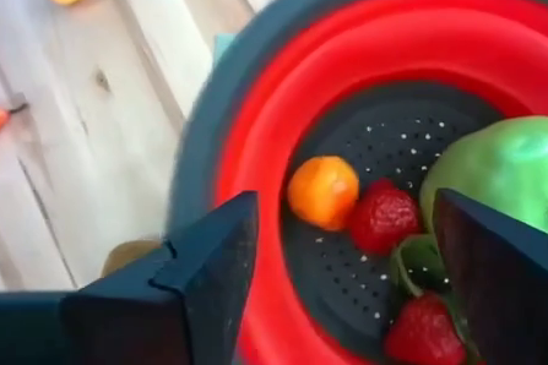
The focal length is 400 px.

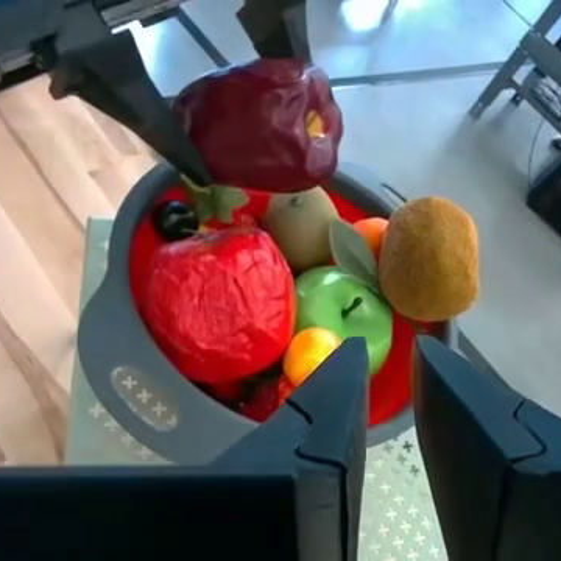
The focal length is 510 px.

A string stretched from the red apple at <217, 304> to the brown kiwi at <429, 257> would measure 5in.
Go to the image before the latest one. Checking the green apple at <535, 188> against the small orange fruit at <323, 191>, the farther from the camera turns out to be the small orange fruit.
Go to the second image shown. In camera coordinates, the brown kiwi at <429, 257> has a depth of 11in.
